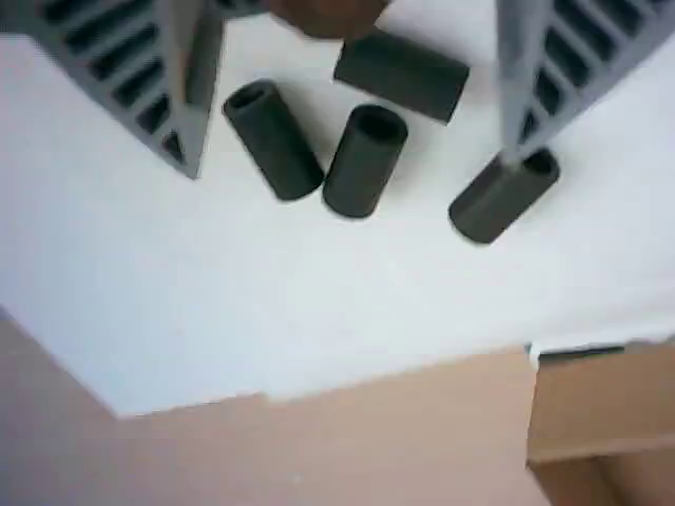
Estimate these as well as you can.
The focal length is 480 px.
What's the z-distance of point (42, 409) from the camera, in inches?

8.9 inches

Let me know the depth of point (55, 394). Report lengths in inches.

8.9 inches

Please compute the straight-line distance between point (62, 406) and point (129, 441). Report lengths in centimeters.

3.5 centimeters

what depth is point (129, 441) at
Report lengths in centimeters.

22.7 centimeters

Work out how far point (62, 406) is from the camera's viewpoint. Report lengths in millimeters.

226 millimeters

